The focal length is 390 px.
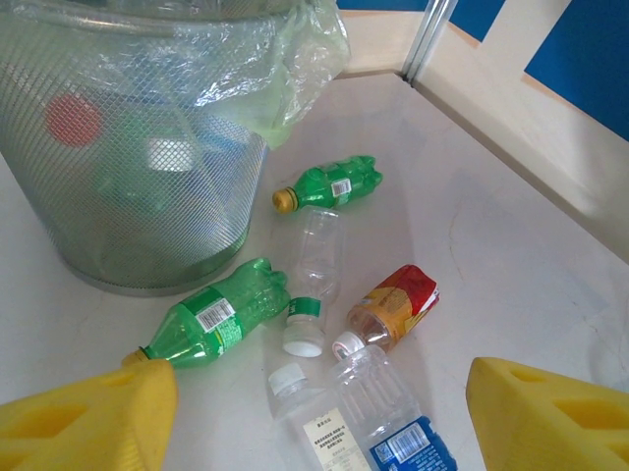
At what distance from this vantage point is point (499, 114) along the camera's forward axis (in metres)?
0.807

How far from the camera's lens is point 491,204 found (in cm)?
64.4

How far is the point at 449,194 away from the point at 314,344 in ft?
1.265

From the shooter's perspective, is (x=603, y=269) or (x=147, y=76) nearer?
(x=147, y=76)

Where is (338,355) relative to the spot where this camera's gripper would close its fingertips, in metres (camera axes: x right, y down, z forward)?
(0.021, 0.084, 0.285)

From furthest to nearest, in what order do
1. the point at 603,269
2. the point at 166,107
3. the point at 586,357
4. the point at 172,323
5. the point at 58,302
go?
the point at 603,269 → the point at 586,357 → the point at 58,302 → the point at 172,323 → the point at 166,107

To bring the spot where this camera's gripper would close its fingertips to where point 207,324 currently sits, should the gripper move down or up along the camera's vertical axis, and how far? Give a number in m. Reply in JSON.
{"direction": "down", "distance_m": 0.041}

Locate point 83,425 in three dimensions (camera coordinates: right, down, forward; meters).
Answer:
(-0.038, 0.031, 0.063)

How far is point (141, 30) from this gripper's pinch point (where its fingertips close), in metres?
0.177

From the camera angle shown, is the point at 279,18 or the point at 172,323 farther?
the point at 172,323

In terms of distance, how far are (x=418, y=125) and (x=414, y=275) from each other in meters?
0.439

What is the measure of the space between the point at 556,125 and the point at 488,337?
0.491 m

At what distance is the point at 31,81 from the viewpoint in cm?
19.9

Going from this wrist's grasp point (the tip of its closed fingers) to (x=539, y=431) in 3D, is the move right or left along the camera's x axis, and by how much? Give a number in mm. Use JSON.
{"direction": "right", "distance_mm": 37}

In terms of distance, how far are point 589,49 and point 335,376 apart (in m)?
0.702

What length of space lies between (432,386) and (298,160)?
0.365 metres

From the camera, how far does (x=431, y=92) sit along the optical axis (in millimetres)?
920

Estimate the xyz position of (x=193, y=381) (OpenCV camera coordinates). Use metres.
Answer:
(-0.111, 0.133, 0.350)

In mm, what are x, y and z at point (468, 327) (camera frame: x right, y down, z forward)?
(185, 112, 465)

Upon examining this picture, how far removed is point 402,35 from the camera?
85.5 cm

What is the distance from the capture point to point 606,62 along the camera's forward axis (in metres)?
0.638

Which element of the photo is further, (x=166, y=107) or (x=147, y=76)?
(x=166, y=107)

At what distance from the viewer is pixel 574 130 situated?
2.310 ft

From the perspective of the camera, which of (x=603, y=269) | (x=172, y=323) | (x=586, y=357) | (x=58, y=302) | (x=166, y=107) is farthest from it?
(x=603, y=269)

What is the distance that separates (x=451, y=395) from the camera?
1.318 feet

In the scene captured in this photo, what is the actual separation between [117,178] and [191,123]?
0.223ft

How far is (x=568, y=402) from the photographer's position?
0.070m
